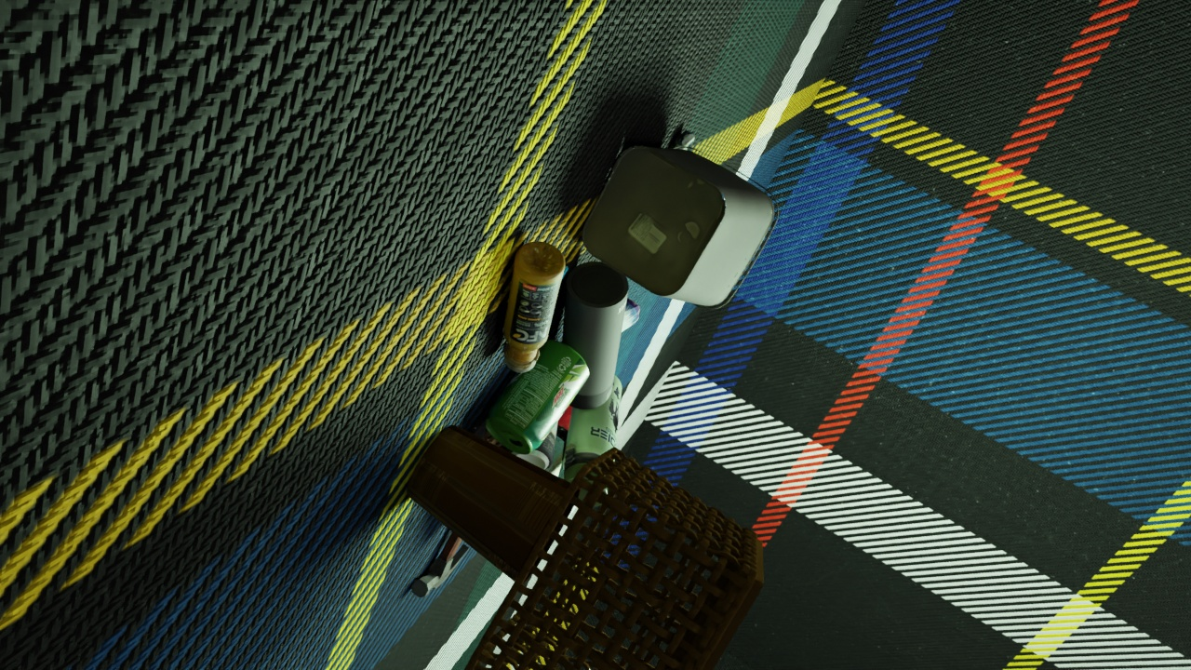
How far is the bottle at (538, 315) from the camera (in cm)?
95.0
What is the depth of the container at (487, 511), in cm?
100.0
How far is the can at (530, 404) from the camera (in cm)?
114.8
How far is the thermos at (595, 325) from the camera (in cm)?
121.3
